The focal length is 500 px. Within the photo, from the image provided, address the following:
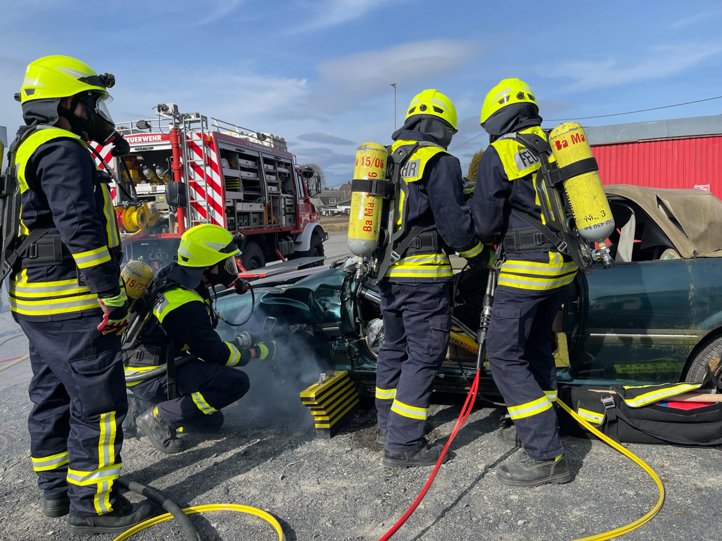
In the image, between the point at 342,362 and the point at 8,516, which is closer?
the point at 8,516

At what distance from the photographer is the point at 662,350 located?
120 inches

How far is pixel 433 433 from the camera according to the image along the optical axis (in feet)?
10.8

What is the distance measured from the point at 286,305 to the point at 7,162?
188cm

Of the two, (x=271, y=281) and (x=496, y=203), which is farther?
(x=271, y=281)

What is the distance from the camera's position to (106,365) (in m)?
2.38

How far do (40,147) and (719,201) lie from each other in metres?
4.22

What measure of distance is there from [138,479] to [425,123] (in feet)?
8.70

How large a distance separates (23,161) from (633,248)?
396cm

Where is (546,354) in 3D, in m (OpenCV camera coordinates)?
(1.07, 0.49, 2.91)

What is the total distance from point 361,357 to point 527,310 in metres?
1.26

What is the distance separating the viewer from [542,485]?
259cm

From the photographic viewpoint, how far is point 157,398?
3.19 m

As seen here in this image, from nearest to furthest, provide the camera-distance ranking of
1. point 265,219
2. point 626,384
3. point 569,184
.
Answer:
point 569,184 < point 626,384 < point 265,219

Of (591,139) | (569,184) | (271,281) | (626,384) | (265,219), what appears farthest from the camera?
(591,139)

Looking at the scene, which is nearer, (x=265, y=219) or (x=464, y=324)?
(x=464, y=324)

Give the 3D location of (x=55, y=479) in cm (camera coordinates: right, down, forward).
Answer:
(-155, 106, 256)

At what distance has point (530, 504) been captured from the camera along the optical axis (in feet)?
7.95

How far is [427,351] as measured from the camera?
2.82m

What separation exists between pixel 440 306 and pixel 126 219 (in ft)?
23.2

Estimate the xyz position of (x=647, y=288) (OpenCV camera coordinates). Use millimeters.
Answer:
(1725, 107, 3037)

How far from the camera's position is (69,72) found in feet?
7.92

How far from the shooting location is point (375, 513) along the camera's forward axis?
242 centimetres
